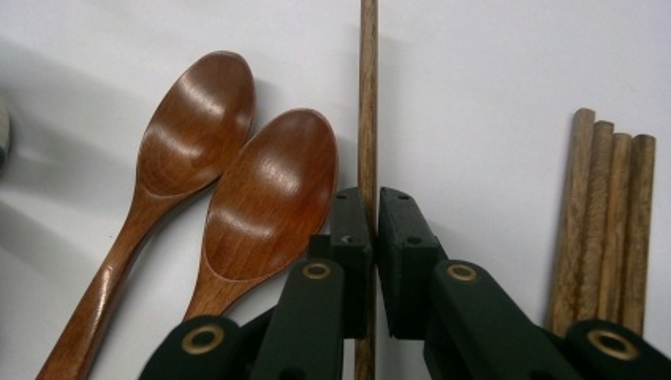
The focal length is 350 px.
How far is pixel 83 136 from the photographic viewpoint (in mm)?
152

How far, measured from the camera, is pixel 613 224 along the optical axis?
121 mm

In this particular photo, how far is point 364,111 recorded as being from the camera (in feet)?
0.369

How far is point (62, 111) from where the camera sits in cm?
15.8

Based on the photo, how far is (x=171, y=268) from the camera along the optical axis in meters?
0.125

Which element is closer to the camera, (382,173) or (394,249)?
(394,249)

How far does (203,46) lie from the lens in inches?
6.79

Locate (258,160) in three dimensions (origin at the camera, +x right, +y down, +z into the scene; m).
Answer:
(-0.028, -0.011, 0.126)

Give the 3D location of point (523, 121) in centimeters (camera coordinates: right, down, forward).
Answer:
(8.1, -3.0, 14.8)

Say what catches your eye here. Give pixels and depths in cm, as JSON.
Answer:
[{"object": "single wooden chopstick", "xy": [367, 95], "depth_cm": 11.4}]

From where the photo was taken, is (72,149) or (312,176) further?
(72,149)

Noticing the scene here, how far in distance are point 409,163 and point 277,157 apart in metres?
0.053

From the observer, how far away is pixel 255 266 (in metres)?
0.115

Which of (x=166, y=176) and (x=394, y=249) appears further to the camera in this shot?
(x=166, y=176)

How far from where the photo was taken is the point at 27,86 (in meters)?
0.165

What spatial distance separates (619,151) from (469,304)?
0.120m

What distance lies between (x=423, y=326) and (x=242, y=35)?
162mm

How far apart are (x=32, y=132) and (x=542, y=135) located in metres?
0.224
